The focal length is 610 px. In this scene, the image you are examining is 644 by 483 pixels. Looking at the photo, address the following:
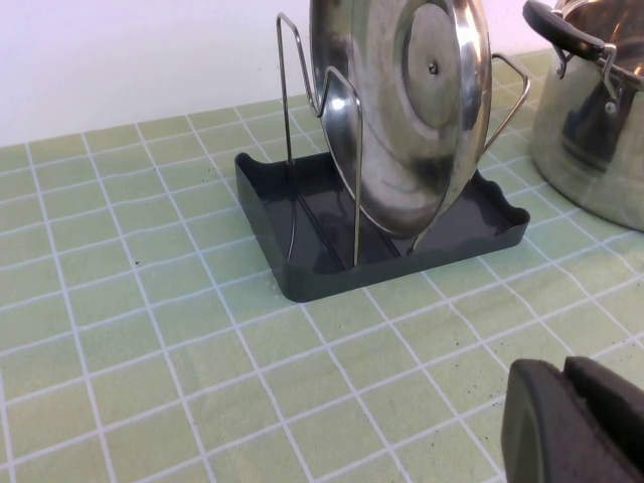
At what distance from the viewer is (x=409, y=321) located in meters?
0.41

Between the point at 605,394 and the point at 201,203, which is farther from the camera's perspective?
the point at 201,203

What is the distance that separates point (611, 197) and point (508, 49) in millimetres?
312

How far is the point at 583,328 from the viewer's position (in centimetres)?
41.4

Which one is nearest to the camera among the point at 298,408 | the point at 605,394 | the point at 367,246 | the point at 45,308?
the point at 605,394

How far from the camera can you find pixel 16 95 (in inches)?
19.95

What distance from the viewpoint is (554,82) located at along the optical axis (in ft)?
1.66

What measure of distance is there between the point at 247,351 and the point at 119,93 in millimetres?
289

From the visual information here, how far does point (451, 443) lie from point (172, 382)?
0.544 ft

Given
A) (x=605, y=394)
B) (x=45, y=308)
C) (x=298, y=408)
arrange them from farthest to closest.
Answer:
(x=45, y=308) → (x=298, y=408) → (x=605, y=394)

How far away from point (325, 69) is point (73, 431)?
310 millimetres

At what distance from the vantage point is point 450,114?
14.44 inches

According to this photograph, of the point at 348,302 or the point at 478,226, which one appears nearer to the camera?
the point at 348,302

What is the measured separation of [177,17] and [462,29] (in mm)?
301

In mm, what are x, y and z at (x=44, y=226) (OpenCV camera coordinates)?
(-204, -17, 458)

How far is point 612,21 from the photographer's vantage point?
0.57 m

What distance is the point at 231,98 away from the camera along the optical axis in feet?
1.94

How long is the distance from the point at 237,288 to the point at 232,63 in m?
0.25

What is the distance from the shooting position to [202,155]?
53.5 centimetres

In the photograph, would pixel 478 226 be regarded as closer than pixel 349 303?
No

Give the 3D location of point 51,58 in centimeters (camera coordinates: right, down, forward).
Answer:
(-21.7, -15.6, 50.1)

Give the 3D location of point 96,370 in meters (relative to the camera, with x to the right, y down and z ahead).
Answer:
(-0.133, 0.073, 0.368)

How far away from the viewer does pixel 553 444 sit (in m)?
0.08
